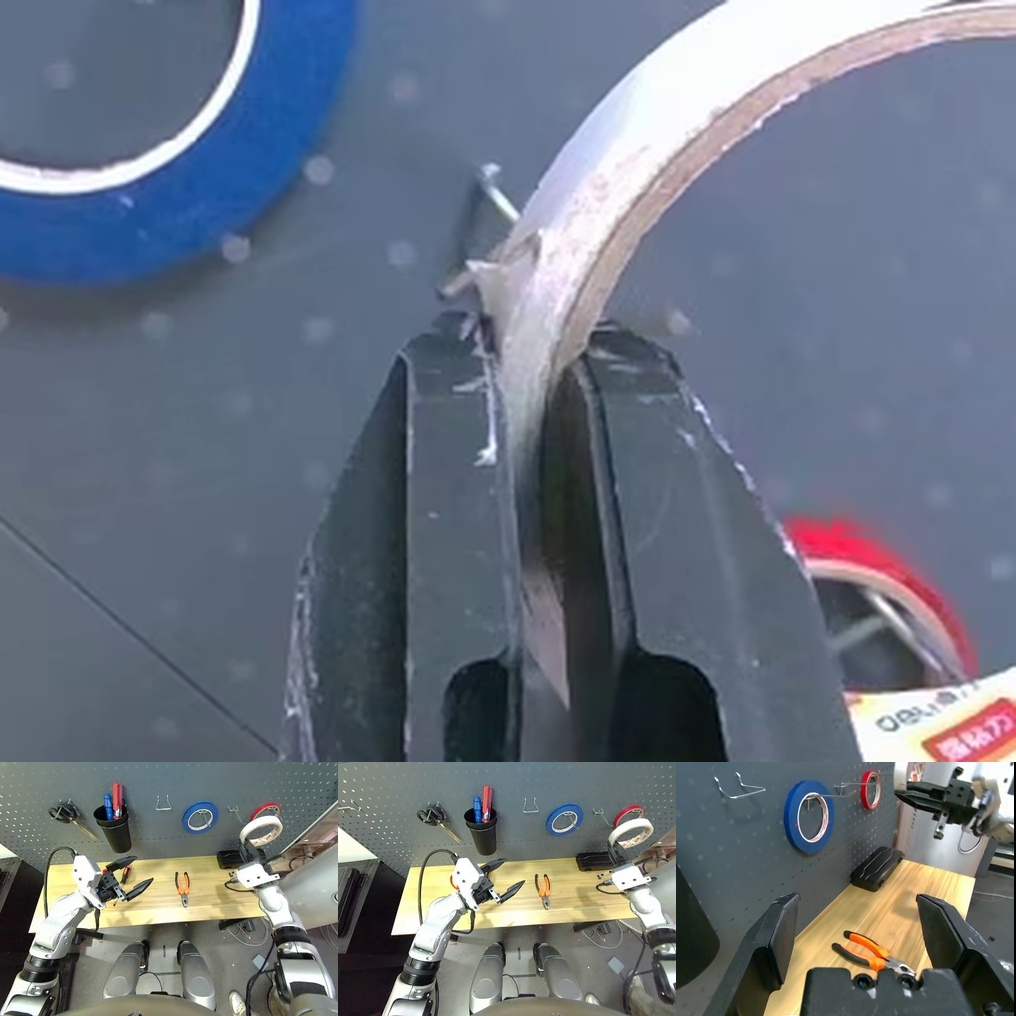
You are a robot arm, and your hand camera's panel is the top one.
the point at (690,451) or the point at (889,313) farther away: The point at (889,313).
depth separation the point at (742,750) to the point at (897,158): 18 cm.
the point at (869,429) range from camera: 27 cm.
straight-line distance the point at (889,313) to the point at (40,709): 21 cm.
greater camera distance (the point at (40,709), the point at (393,439)): The point at (40,709).
estimated 3D distance, the point at (742,750) to the point at (393,439): 4 cm.
real distance the point at (869,429) to the point at (897,158): 6 cm.
